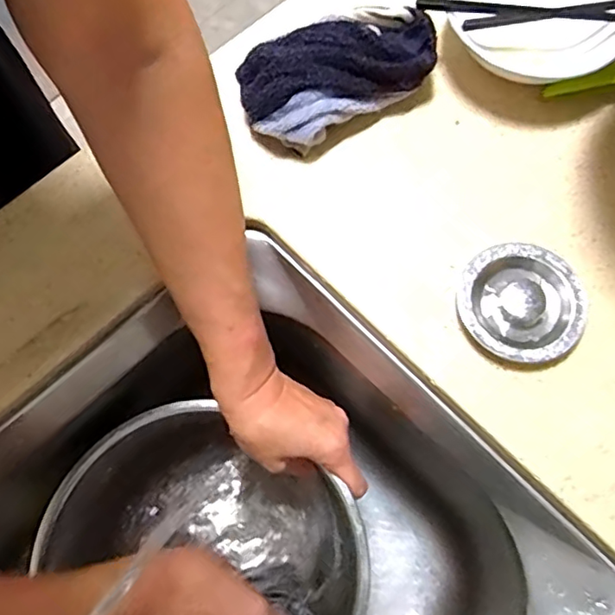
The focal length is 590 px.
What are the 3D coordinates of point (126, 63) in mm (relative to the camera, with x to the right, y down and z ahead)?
(-91, -123, 295)

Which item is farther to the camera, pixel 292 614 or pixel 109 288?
pixel 292 614

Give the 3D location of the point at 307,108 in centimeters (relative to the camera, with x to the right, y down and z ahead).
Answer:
(0.0, -14.6, 42.9)

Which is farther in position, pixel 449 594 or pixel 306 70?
pixel 449 594

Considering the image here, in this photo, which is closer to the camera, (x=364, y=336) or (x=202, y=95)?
(x=202, y=95)

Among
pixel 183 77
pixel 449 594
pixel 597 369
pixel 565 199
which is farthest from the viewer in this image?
pixel 449 594

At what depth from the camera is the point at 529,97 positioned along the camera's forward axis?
46.7 cm

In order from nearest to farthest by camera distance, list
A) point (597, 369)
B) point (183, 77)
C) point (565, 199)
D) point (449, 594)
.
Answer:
point (183, 77) < point (597, 369) < point (565, 199) < point (449, 594)

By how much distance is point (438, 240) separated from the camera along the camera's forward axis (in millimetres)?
436

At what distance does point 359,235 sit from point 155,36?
0.667 ft

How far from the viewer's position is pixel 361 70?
0.429 metres

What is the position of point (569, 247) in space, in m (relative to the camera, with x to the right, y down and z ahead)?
(0.191, -0.044, 0.427)

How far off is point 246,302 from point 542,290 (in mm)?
201

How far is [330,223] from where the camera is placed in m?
0.441

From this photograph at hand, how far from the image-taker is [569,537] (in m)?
0.376

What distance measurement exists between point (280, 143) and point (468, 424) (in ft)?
0.826

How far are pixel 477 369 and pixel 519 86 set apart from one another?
0.234 metres

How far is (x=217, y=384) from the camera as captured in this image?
40.5 cm

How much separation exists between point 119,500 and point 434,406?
33.9cm

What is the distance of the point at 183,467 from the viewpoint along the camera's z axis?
56.3 centimetres

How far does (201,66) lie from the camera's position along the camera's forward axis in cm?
31.6

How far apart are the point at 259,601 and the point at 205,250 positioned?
273 mm

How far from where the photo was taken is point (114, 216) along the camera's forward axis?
17.55 inches
